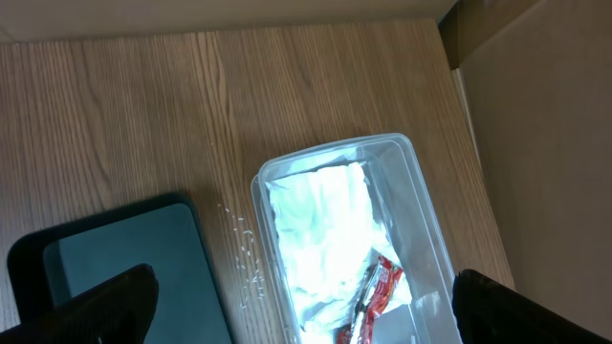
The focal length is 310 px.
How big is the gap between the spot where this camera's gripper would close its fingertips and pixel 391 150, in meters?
0.315

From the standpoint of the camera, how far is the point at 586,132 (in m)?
0.374

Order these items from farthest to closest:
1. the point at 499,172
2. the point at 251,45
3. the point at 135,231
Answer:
the point at 499,172 → the point at 251,45 → the point at 135,231

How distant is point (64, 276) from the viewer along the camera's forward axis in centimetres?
34.7

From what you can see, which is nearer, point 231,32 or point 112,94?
point 112,94

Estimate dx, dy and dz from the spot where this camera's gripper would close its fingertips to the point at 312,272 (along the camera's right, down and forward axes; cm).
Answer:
(0.7, 9.3, 29.9)

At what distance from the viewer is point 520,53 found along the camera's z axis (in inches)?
17.53

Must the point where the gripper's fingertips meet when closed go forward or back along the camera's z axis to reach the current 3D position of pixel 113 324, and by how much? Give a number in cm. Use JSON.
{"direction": "back", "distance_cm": 2.0}

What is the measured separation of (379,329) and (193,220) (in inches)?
11.10

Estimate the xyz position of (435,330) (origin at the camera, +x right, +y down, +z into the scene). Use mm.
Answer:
(164, 202, 396)

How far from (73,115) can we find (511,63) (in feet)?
2.000

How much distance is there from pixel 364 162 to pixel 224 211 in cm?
20.3

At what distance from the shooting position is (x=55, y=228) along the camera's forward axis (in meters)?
0.351

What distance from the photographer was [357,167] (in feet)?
1.428

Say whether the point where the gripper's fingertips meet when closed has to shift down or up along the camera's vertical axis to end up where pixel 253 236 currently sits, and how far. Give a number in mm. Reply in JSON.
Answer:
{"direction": "down", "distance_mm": 49}

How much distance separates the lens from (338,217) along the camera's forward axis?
417 mm

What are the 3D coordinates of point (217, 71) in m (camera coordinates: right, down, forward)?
(-0.126, -0.143, 0.435)

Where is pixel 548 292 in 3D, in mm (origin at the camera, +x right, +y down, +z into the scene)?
(347, 173, 442)

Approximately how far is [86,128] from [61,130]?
2.7cm

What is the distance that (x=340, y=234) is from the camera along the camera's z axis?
0.412 m

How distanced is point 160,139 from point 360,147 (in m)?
0.256

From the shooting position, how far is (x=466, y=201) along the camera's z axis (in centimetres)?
49.0

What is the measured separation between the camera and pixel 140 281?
8.6 cm

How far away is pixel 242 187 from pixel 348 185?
14.3cm

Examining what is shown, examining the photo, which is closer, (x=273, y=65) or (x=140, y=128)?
(x=140, y=128)

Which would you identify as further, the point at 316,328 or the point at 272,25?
the point at 272,25

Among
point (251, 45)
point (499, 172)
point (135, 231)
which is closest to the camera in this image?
point (135, 231)
